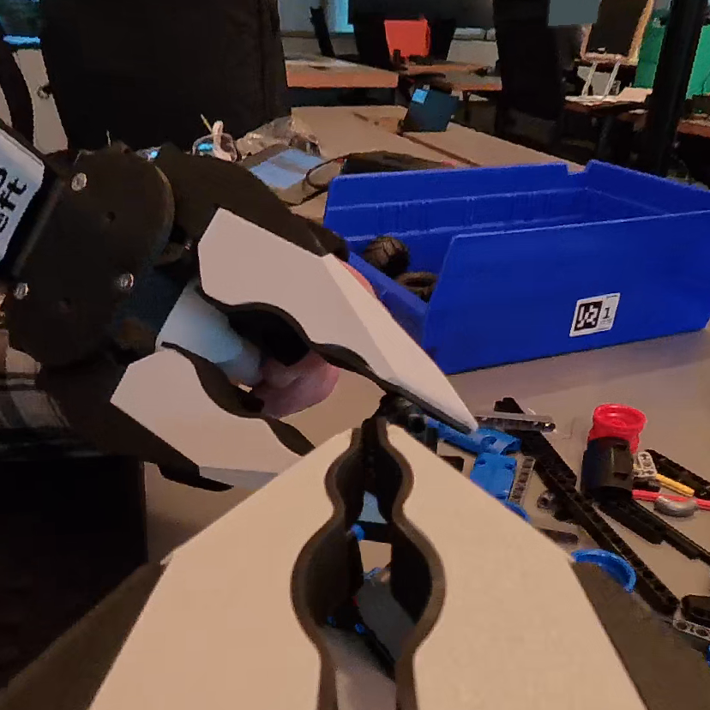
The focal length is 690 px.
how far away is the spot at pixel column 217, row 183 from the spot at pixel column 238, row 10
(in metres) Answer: Around 1.036 metres.
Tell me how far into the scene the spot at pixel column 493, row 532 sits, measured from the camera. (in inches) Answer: Around 3.8 inches.
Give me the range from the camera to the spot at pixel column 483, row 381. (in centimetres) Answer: Around 50.8 centimetres.
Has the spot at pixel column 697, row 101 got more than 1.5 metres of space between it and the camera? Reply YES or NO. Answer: YES.
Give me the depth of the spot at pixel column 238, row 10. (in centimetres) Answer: Around 115.8 centimetres.
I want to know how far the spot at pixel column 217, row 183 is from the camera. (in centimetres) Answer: Around 22.8 centimetres.
